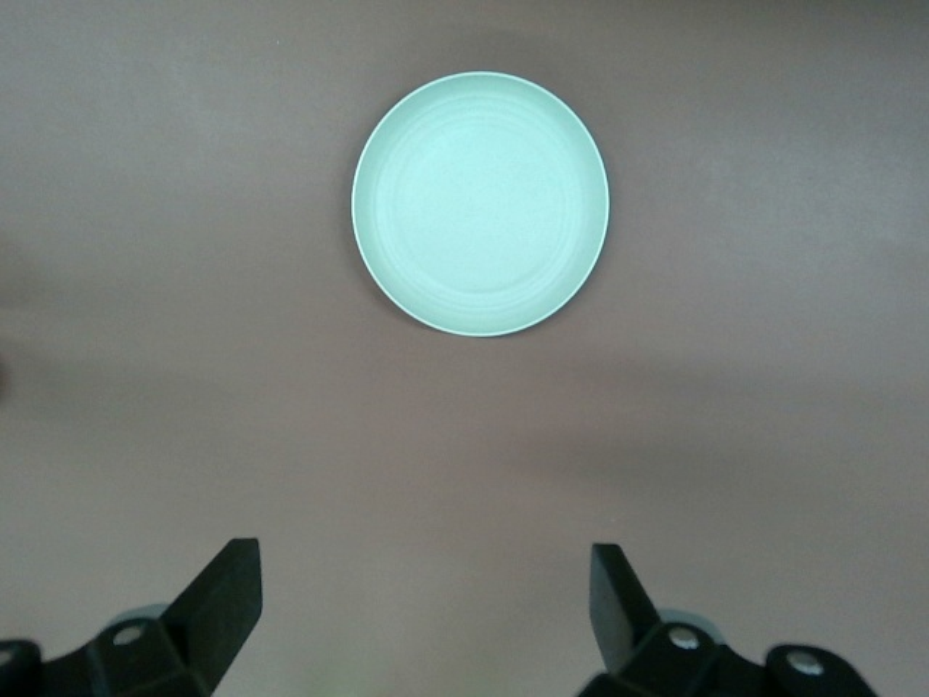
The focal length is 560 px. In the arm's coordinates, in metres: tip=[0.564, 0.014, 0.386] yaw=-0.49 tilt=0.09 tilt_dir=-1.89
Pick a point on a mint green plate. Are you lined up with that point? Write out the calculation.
Mint green plate: pixel (482, 195)
Going straight down, the gripper lands at: (446, 332)
Error right in the image: about 0.036 m
Error up in the image: about 0.126 m
Image right, in the arm's axes = (cos(yaw), sin(yaw)) = (cos(-0.49), sin(-0.49)) = (0.882, -0.471)
Image up, in the arm's axes = (-sin(yaw), cos(yaw)) = (0.471, 0.882)
Move = error right * image right + error up * image up = 0.036 * (0.882, -0.471) + 0.126 * (0.471, 0.882) = (0.091, 0.094) m
New position = tip + move = (0.564, 0.014) + (0.091, 0.094) = (0.655, 0.108) m
Distance to move = sqrt(0.091^2 + 0.094^2) = 0.131 m
Lined up (within 0.02 m)? 0.131 >= 0.02, so no
